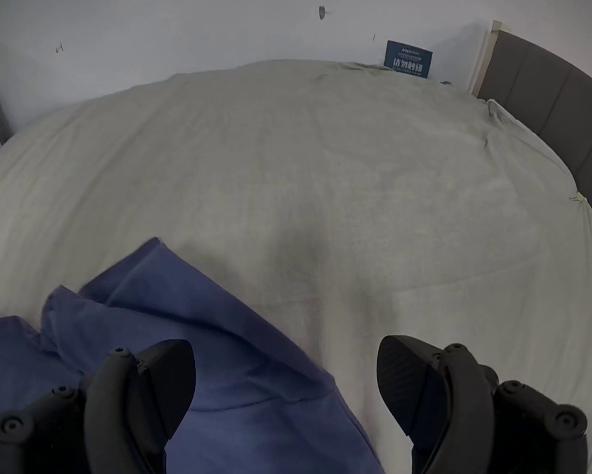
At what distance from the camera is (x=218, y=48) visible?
55.6 centimetres

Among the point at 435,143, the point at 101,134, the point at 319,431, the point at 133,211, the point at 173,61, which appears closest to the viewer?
the point at 319,431

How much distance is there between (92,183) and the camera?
23.7 centimetres

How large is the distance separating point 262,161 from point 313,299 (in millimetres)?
168

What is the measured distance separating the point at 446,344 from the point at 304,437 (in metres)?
0.123

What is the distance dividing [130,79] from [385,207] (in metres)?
0.929

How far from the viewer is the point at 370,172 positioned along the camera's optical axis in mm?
253

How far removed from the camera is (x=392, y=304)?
0.544 ft

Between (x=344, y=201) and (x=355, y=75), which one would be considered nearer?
(x=344, y=201)

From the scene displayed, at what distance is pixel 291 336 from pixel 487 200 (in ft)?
0.954

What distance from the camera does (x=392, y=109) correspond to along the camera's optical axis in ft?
1.218

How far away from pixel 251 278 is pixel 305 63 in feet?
2.178

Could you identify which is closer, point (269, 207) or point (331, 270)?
point (331, 270)

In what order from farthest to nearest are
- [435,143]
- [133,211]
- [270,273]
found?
[435,143] → [133,211] → [270,273]

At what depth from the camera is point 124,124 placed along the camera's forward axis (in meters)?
0.344

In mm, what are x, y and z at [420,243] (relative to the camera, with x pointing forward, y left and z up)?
(199, -115, -6)

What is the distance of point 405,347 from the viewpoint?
8.8cm

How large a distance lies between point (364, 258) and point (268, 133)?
0.696 ft

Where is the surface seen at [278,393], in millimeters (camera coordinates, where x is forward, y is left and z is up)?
(124, 10, -96)

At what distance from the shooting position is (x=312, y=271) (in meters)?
0.181

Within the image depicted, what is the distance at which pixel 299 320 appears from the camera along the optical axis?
0.159 meters

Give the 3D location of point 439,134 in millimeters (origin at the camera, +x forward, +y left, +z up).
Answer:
(326, -246, 172)

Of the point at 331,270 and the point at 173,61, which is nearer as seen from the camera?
the point at 331,270
